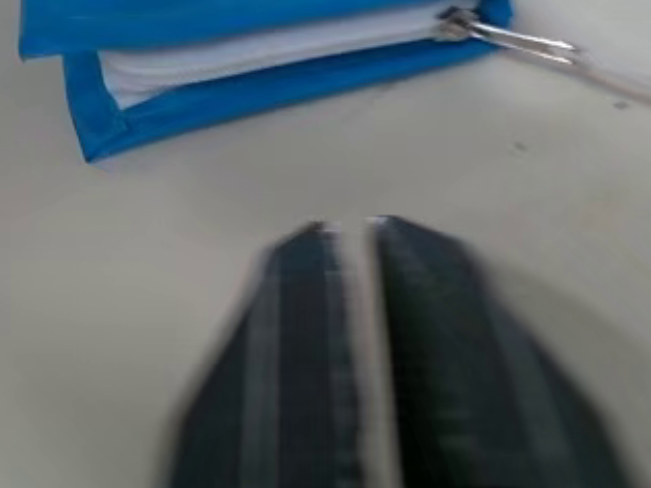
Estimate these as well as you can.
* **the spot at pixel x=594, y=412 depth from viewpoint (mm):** 71
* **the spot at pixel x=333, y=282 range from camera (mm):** 80
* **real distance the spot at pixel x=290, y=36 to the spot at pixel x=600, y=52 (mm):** 61
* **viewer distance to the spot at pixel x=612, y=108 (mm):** 150
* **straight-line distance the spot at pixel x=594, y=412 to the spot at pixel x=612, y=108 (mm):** 93
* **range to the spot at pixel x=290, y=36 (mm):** 144
